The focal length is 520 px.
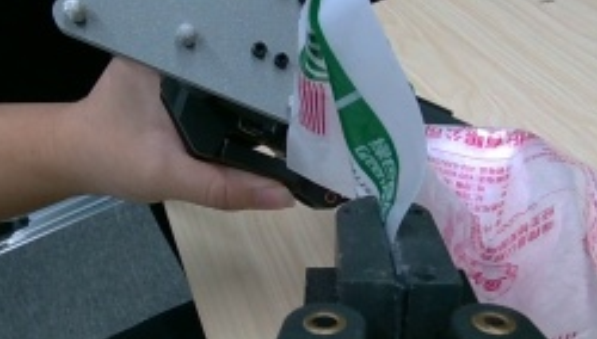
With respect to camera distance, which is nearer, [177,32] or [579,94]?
[177,32]

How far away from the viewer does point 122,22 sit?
14.4 cm

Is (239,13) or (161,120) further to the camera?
(161,120)

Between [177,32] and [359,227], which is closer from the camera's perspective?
[359,227]

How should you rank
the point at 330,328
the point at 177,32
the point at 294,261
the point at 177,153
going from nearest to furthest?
the point at 330,328
the point at 177,32
the point at 177,153
the point at 294,261

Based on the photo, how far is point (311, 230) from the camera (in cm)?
34.4

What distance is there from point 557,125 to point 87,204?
4.137 ft

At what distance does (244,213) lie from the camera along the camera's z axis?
1.209 feet

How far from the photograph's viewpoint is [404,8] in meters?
0.510

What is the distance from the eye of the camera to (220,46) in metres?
0.153

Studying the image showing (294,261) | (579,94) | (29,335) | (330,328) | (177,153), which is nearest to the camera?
(330,328)

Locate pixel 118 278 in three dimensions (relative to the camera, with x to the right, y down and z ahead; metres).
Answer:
(-0.405, 0.247, 1.181)

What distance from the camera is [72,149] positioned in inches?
9.95

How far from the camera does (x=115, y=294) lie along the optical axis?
1150mm

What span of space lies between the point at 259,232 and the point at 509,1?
12.70 inches

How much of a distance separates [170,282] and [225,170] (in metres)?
0.982

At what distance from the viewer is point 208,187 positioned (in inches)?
8.79

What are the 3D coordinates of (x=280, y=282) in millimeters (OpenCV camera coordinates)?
(-11, 71, 320)

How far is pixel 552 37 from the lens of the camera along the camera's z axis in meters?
0.427

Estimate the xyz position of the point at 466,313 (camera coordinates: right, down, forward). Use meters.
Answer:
(0.025, 0.021, 0.073)

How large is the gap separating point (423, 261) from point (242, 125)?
0.435 ft

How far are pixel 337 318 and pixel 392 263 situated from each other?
0.71 inches

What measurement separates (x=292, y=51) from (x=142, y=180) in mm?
109
